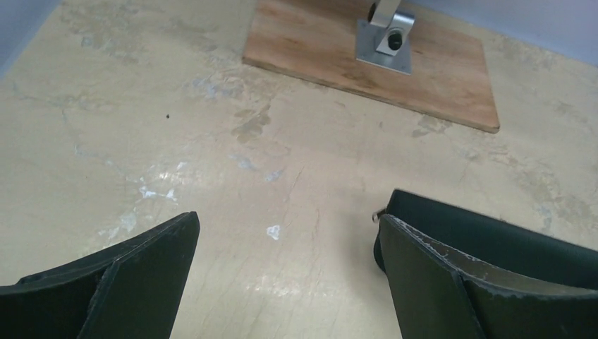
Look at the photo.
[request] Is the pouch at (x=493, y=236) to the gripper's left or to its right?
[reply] right
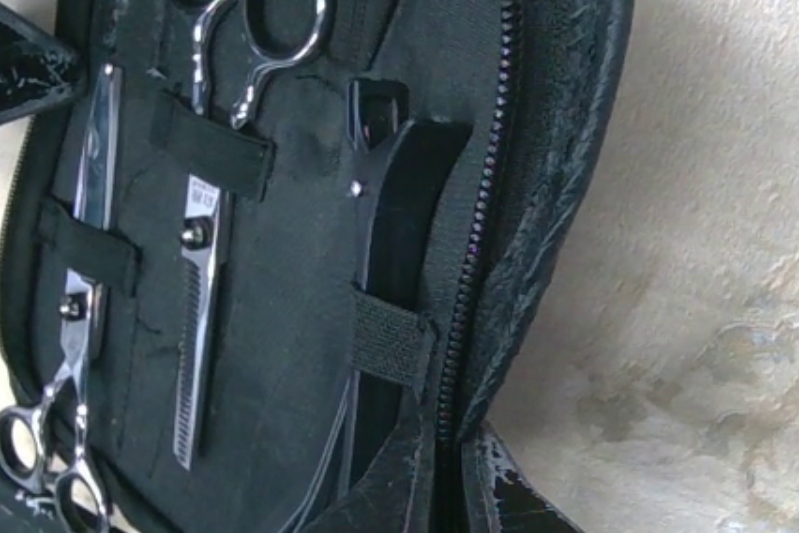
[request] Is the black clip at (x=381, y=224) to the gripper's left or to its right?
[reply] left
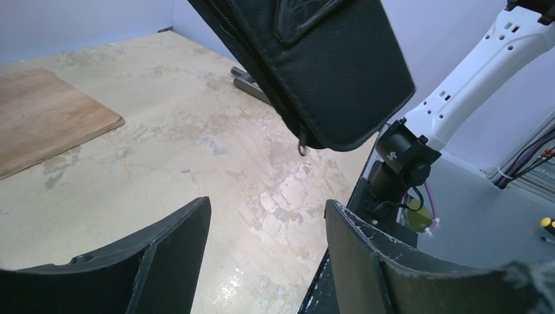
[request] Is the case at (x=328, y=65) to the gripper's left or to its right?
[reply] right
